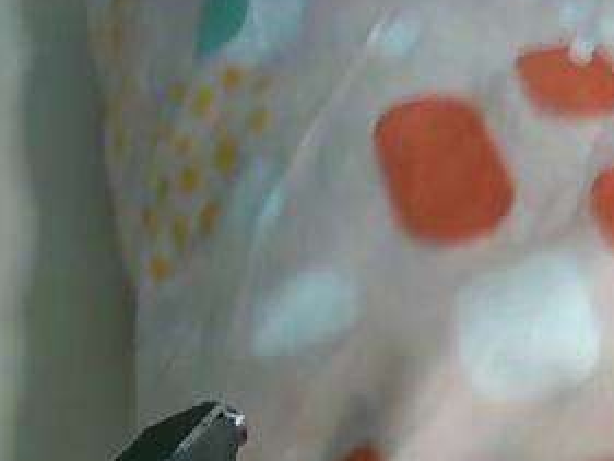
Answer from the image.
- Where along the depth axis is pixel column 348, row 40, counting from the camera?
- 19.7cm
- Which sits further from the lens, pixel column 29, row 429 or pixel column 49, row 276?
- pixel column 49, row 276
- From this vantage point, how far off is pixel column 22, row 328?
- 29.3cm
- If you measured from the camera, would pixel column 569, row 140 or pixel column 577, row 361 be closer?
- pixel column 577, row 361
- Depth of pixel column 597, row 320 from the viewer?
- 13.1cm
- What's the as-the-crow-flies distance from pixel column 569, row 140 to pixel column 22, row 328?
- 19.7cm
